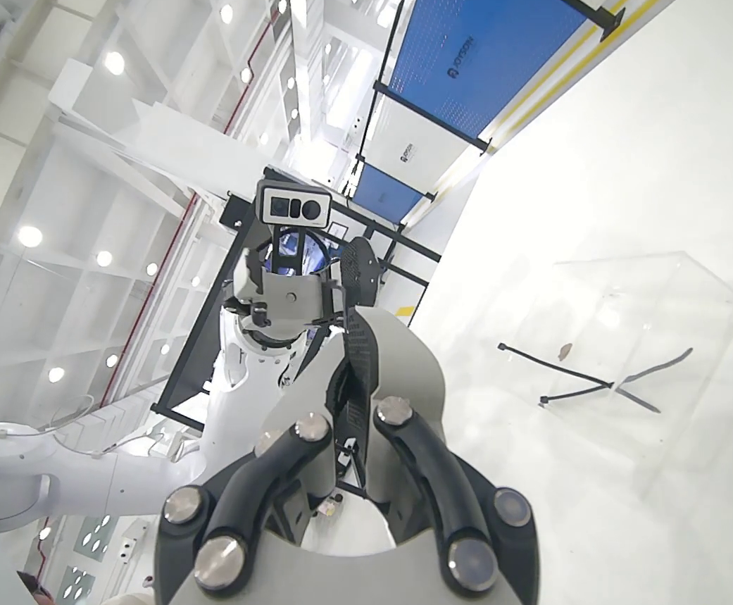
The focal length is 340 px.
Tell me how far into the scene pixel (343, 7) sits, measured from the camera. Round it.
4.5m or so.

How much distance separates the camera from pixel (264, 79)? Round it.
The depth is 4.3m.

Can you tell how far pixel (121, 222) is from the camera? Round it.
That's 3.6m.

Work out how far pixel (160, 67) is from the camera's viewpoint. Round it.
Pixel (160, 67) sits about 3.2m away.

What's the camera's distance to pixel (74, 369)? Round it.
3.8m, roughly.

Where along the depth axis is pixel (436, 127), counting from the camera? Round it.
That's 2.5m.

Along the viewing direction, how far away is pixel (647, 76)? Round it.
It's roughly 0.3m from the lens.

